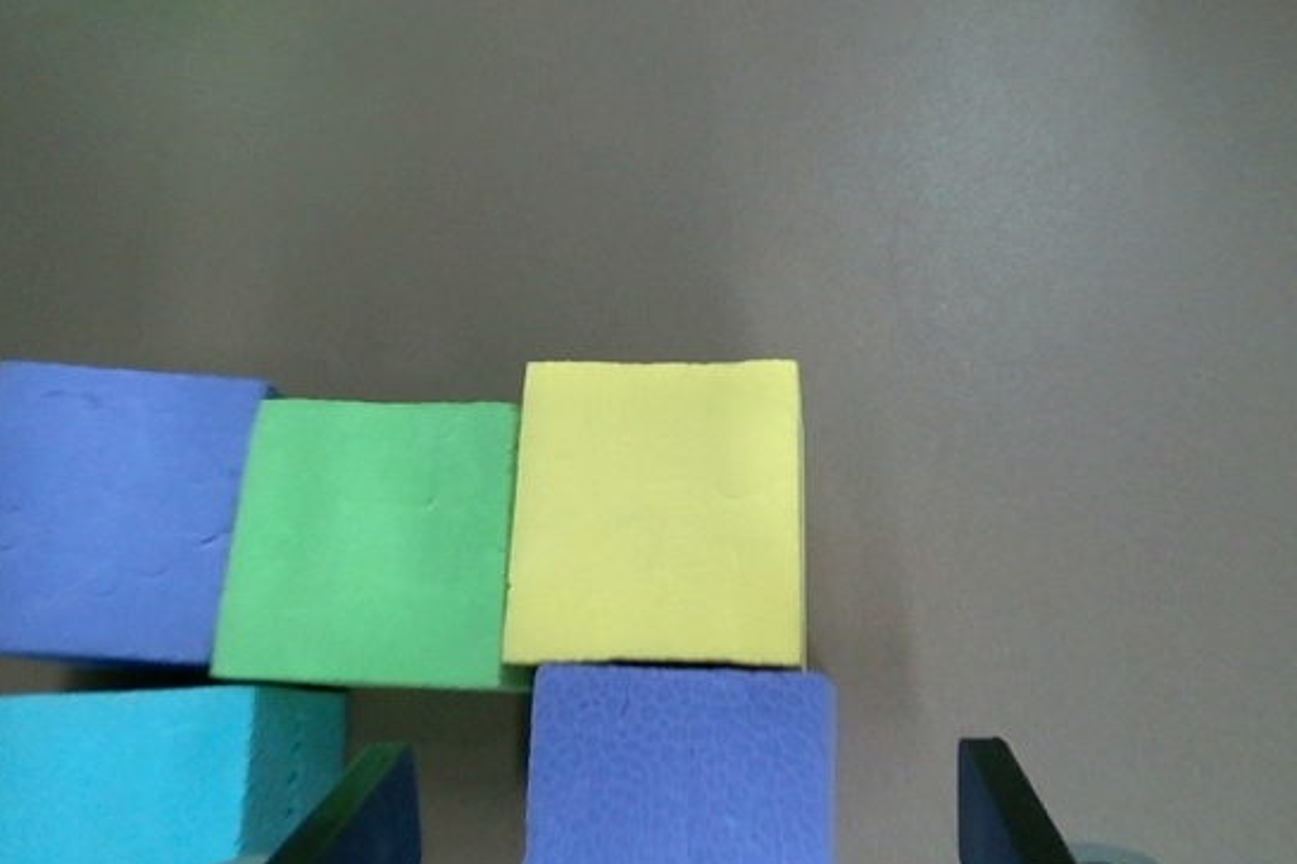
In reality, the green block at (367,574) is 0.055 metres wide.
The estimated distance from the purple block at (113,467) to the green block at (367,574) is 0.061 metres.
